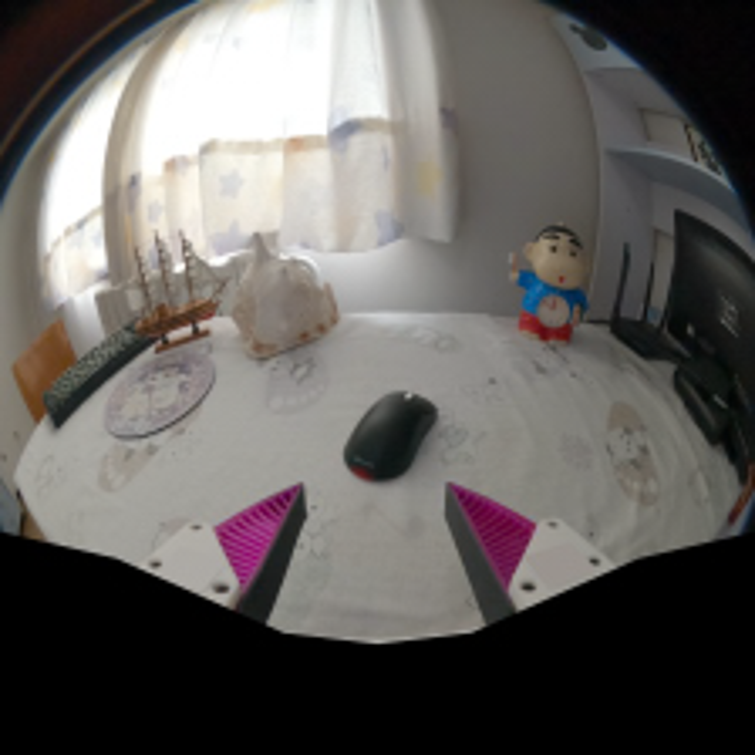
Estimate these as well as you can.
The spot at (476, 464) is 0 in above the tabletop.
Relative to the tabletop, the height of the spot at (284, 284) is 4 in.
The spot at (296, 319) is 2 in above the tabletop.
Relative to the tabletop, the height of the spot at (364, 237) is 6 in.
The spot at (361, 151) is 14 in above the tabletop.
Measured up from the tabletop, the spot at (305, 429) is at 0 in.
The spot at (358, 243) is 5 in above the tabletop.
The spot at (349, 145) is 14 in above the tabletop.
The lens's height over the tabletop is 9 in.
